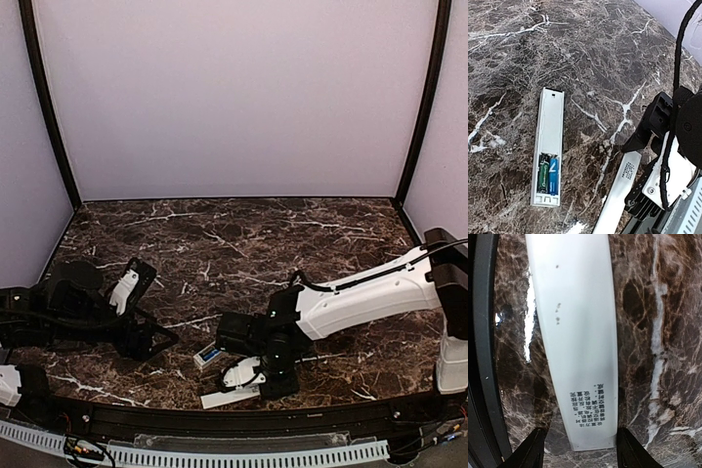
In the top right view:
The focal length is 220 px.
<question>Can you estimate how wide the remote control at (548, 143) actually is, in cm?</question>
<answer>about 3.2 cm</answer>
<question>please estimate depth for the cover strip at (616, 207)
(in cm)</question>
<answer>about 26.9 cm</answer>
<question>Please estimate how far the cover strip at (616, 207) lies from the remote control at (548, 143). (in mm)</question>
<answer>about 125 mm</answer>
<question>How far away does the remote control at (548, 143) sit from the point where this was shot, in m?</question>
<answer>about 0.251 m</answer>
